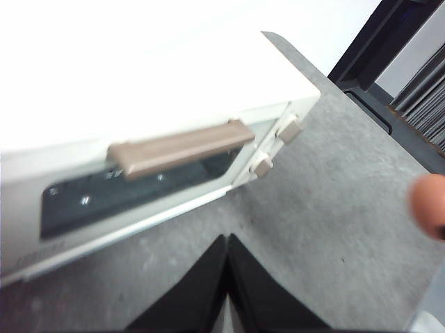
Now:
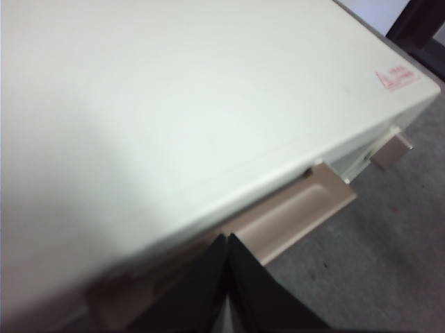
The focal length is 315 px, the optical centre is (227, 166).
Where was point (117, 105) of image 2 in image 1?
[124, 67]
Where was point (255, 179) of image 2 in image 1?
[196, 112]
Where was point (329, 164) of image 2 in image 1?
[244, 123]
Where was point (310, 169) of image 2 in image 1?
[230, 121]
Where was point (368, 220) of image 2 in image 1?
[288, 196]
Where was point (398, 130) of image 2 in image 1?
[295, 117]
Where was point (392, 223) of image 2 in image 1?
[306, 200]
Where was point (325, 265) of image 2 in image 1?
[252, 221]
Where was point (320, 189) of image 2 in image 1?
[234, 128]
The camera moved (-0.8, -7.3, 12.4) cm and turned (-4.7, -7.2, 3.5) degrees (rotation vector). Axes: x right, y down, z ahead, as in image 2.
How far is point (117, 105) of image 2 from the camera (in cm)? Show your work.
Match in image 1: (124, 67)
Lens distortion: small
Corrected for the turn = (124, 67) rotated by (4.7, 7.2, -3.5) degrees = (158, 47)
Parallax in y = 47 − 105 = -58 px
Pixels from centre = 47 − 166 = -119 px
Depth = (focal length × move down − pixels from centre × move ahead) ÷ parallax = (315 × (-7.3) − (-119) × 12.4) ÷ (-58) = (-2299.5 − (-1475.6)) ÷ (-58) = -823.9 ÷ (-58) = 14.2 cm
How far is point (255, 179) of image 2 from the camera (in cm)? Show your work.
Match in image 1: (196, 112)
Lens distortion: small
Corrected for the turn = (196, 112) rotated by (4.7, 7.2, -3.5) degrees = (231, 86)
Parallax in y = 86 − 179 = -93 px
Pixels from centre = 86 − 166 = -80 px
Depth = (focal length × move down − pixels from centre × move ahead) ÷ parallax = (315 × (-7.3) − (-80) × 12.4) ÷ (-93) = (-2299.5 − (-992)) ÷ (-93) = -1307.5 ÷ (-93) = 14.1 cm
